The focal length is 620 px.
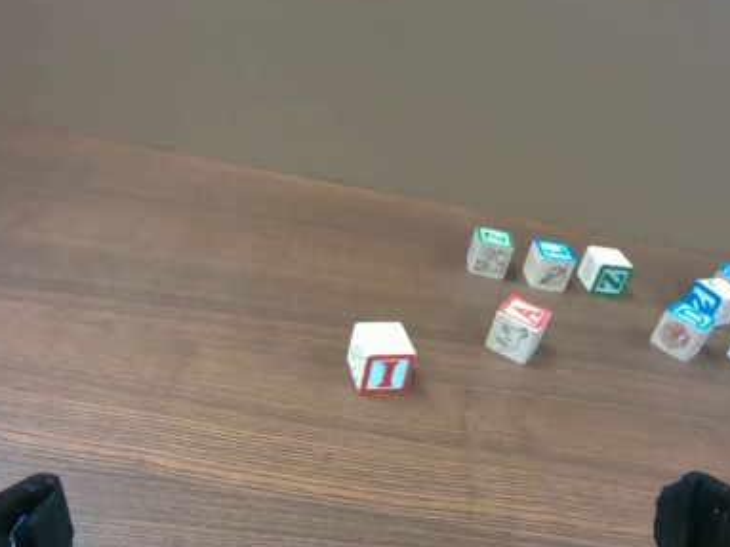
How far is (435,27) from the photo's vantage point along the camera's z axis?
547mm

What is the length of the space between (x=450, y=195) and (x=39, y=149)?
38.8cm

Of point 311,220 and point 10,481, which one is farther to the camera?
point 311,220

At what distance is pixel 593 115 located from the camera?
0.578 m

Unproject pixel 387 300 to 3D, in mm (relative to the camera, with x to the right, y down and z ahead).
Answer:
(17, 20, 452)

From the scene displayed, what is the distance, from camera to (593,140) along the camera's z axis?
0.591 meters

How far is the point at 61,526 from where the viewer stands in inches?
3.66

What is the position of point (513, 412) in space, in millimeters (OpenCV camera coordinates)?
(89, 84, 368)

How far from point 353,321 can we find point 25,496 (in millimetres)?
338

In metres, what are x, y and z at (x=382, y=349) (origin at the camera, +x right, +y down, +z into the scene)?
(0.010, 0.043, 0.351)

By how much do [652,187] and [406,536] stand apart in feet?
1.551

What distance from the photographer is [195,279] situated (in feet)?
1.408

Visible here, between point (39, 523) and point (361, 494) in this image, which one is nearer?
point (39, 523)

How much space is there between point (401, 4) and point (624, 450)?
1.315ft

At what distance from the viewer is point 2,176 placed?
1.673ft

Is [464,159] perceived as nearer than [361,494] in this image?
No

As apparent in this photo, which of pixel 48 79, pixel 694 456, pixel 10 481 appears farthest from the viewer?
pixel 48 79

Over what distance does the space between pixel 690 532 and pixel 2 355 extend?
0.348m

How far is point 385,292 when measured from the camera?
459 mm

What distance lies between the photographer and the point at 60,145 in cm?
58.0

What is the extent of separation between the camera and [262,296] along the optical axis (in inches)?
16.83

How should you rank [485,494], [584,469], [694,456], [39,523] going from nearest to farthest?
1. [39,523]
2. [485,494]
3. [584,469]
4. [694,456]

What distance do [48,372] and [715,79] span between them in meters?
0.584
